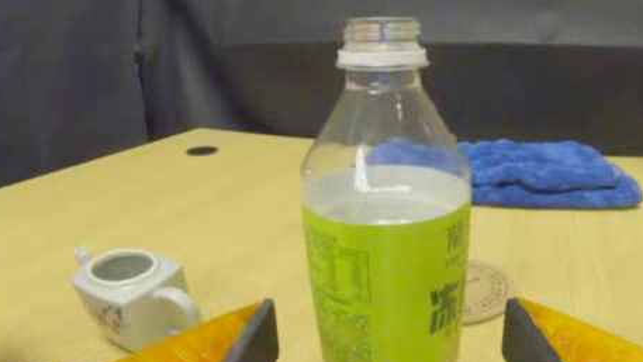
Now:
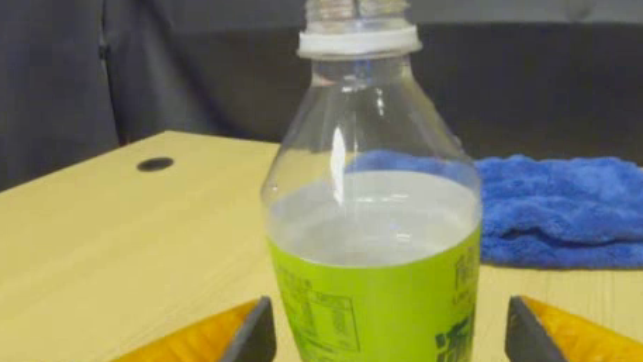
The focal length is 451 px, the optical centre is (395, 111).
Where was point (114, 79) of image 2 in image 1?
[147, 83]
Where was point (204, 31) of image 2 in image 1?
[241, 42]
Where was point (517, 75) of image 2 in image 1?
[501, 82]
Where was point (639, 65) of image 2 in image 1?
[592, 75]
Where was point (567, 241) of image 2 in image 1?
[539, 189]
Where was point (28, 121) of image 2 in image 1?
[63, 114]
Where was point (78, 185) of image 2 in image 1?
[132, 164]
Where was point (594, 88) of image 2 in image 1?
[559, 92]
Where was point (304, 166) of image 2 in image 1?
moved
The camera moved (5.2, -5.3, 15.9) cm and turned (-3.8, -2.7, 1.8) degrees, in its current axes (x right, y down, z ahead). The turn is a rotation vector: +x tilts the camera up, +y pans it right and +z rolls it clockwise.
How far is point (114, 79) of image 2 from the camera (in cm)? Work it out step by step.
Same point in image 1: (147, 83)
Lens distortion: too large to triangulate
Estimated depth ~ 91.7 cm
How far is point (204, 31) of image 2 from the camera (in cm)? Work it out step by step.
Same point in image 1: (241, 42)
Lens distortion: too large to triangulate
Estimated depth ~ 73.3 cm
